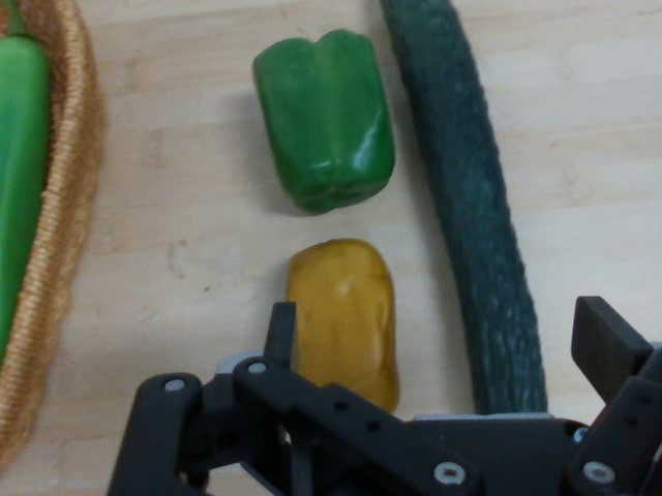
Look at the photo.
would the pepper seen at (321, 90) be more than 2.9 in across
Reply YES or NO. -> NO
Along its longest axis, how long is the pepper seen at (321, 90), in inches? -> around 3.2 in
Estimate how far from the lens the pepper seen at (321, 90) is. In inches, please. -> around 11.4 in
Tell me the distance from the camera to the long dark green cucumber. In inches, please. -> around 12.8 in
